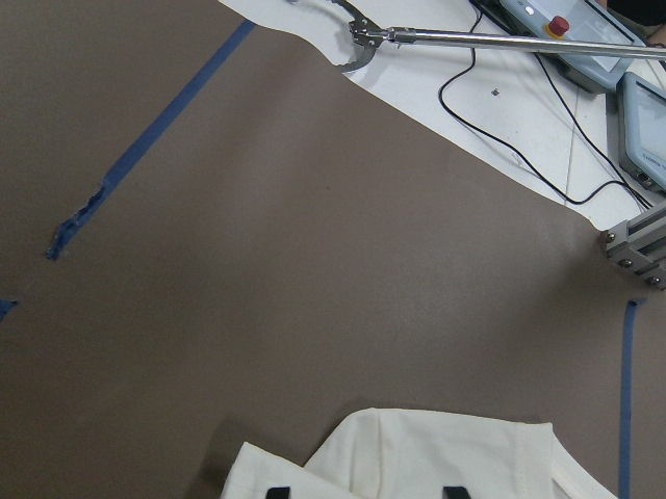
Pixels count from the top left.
need distance point (x=535, y=344) to point (x=498, y=85)
Answer in cm.
Answer: 45.6
need distance point (x=534, y=435) to point (x=542, y=481)
Answer in cm.
Answer: 2.9
need distance point (x=207, y=337) to point (x=531, y=403)
Answer in cm.
Answer: 22.5
Are the camera and point (x=542, y=481) separated by more than 20 cm? Reply YES or NO.
Answer: YES
Estimate how far from the lens point (x=535, y=344) is. Answer in cm.
Answer: 36.2
Between point (x=531, y=403) and point (x=164, y=448), what's closest to the camera?
Answer: point (x=164, y=448)
Depth of point (x=498, y=85) minus depth of point (x=534, y=435)? Answer in cm.
Answer: 36.4
